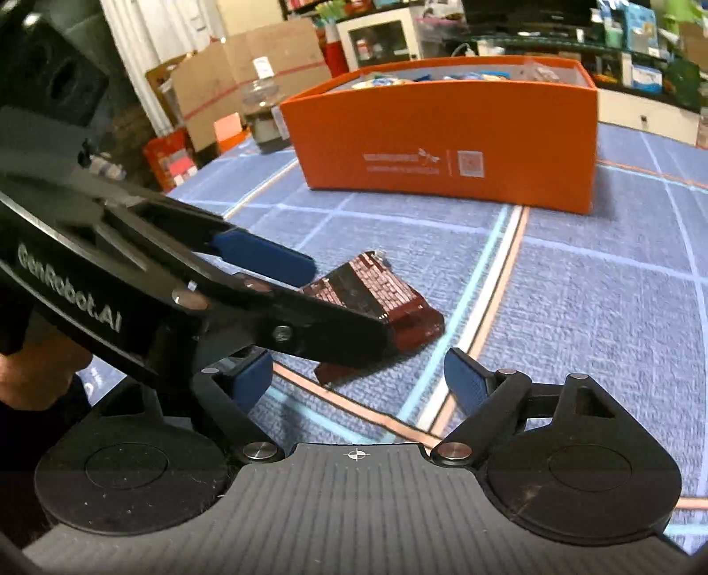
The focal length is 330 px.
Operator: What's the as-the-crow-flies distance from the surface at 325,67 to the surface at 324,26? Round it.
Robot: Looks like 36 cm.
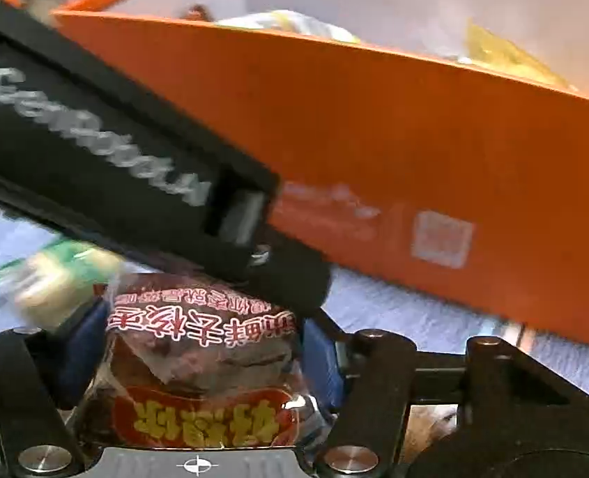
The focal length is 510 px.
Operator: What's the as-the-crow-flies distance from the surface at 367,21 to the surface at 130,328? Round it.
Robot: Looks like 27 cm.
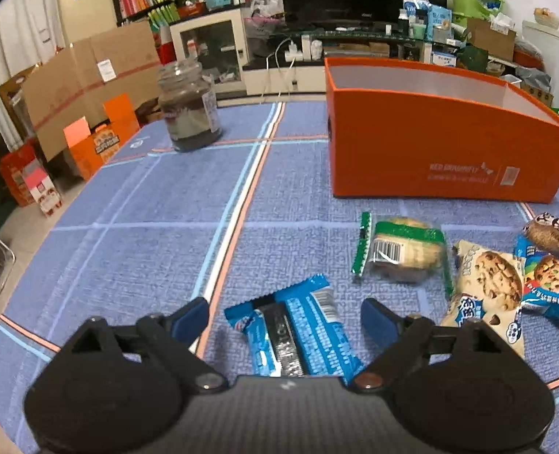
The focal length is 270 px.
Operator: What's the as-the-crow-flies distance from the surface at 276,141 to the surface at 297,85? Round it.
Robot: Looks like 120 cm.
